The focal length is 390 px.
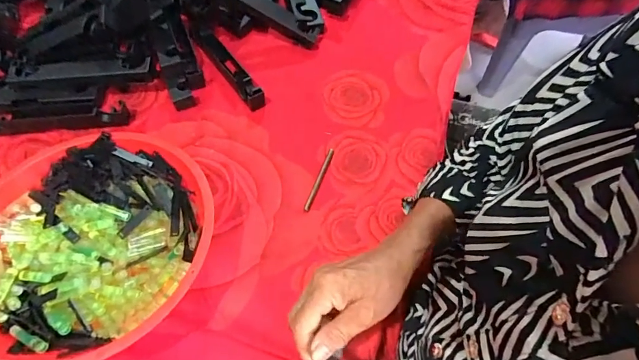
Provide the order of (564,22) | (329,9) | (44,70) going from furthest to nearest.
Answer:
(564,22), (329,9), (44,70)

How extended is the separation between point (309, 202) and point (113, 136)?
0.797ft

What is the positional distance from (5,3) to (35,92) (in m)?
0.256

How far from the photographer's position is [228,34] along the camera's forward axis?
0.662 m

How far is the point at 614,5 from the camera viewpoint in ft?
2.909

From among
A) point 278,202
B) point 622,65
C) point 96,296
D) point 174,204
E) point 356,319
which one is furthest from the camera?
point 278,202

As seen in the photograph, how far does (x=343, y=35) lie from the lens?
661 mm

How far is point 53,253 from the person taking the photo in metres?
0.401

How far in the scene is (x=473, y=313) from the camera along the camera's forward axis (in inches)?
11.73

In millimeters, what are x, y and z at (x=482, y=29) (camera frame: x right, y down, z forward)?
(534, -492, 1279)

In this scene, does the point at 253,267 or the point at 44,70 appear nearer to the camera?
the point at 253,267

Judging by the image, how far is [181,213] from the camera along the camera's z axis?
434mm

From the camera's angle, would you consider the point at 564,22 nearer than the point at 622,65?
No

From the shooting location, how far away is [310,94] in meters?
0.591

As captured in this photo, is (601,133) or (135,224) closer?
(601,133)

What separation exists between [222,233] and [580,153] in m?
0.354

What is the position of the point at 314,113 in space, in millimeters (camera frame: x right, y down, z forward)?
(-8, -98, 577)

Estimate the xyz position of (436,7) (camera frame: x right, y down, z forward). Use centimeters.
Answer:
(20.9, -30.9, 69.8)

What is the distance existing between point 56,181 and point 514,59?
120.3cm

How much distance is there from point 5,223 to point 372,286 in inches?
15.17

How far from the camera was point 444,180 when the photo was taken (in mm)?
399

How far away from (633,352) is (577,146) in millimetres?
128

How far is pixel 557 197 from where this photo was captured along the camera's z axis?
0.254 metres
